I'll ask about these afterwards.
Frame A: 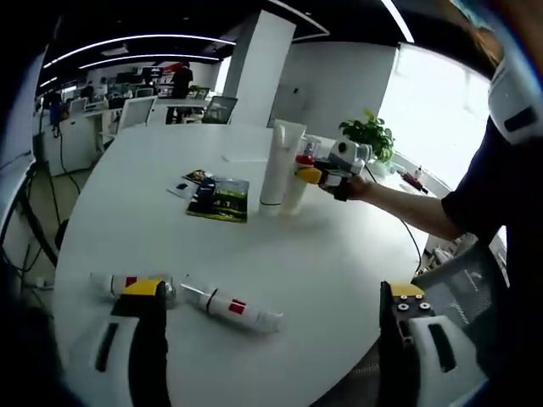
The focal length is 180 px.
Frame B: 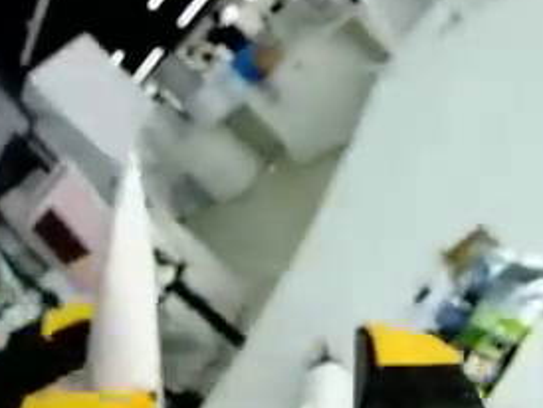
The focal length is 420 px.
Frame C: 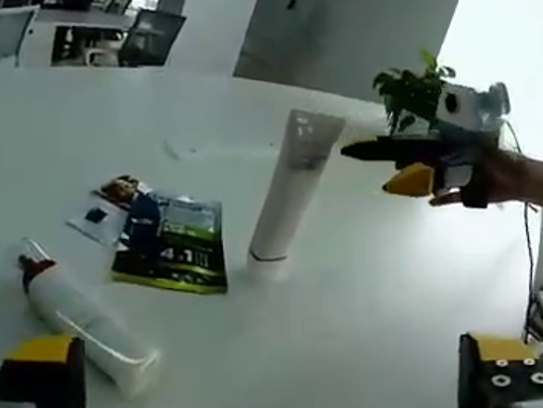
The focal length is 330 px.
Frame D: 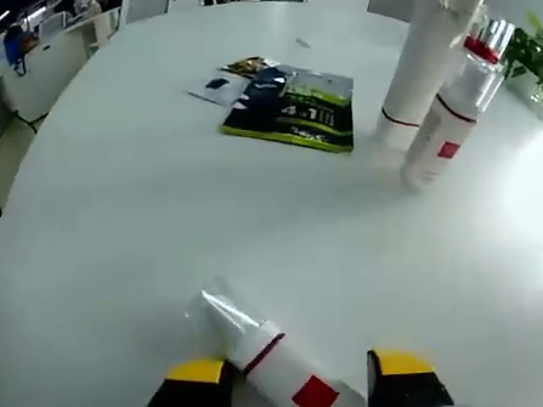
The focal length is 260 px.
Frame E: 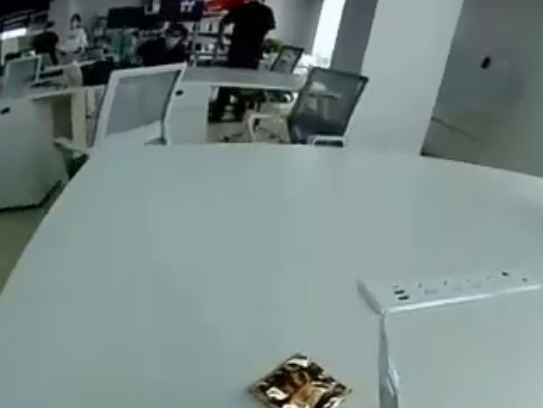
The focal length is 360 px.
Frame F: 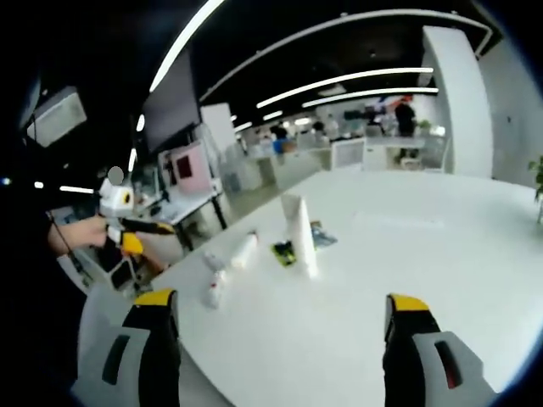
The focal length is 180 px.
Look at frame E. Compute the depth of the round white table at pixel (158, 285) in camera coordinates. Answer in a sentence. I'd say 375 mm.
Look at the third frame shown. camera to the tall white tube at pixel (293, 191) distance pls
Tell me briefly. Somewhere near 286 mm.
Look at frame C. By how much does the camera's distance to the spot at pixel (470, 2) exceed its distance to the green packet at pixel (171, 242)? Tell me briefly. About 1520 mm further away.
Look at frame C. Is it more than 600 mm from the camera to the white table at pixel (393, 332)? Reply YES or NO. NO
